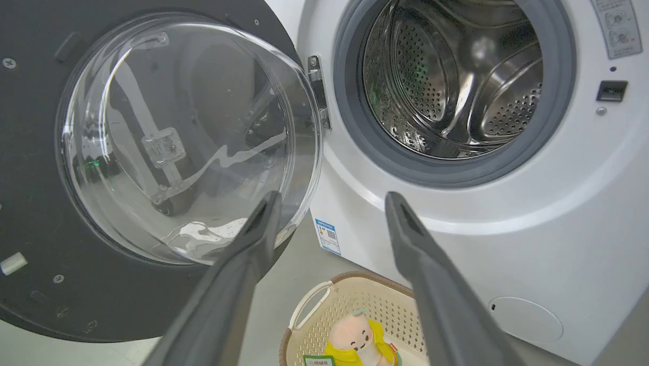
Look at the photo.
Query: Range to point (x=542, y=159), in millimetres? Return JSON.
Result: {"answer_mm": 325}
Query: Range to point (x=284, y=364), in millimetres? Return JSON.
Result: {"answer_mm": 399}
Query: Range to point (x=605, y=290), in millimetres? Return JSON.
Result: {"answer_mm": 329}
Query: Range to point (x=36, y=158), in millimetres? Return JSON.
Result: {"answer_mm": 186}
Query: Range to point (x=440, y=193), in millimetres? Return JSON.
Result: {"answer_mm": 445}
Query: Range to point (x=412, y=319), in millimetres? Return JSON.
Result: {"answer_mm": 483}
